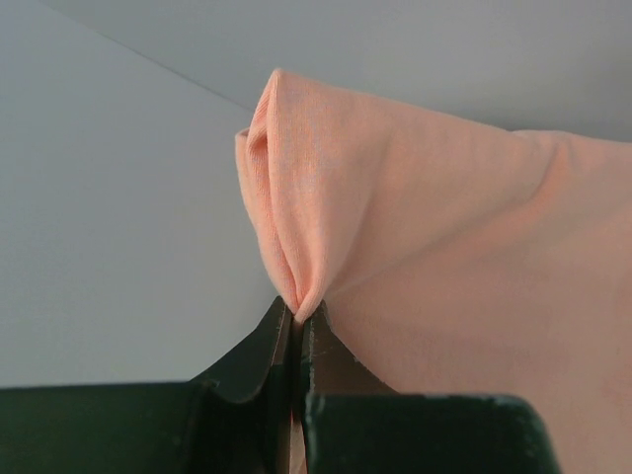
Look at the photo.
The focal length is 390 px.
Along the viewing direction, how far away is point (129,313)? 360 millimeters
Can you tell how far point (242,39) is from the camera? 256 millimeters
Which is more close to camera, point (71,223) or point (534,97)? Point (534,97)
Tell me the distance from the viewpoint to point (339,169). 132 millimeters
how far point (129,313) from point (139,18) 249 millimeters
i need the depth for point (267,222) 124 millimeters
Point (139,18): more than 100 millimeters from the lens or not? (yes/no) Yes
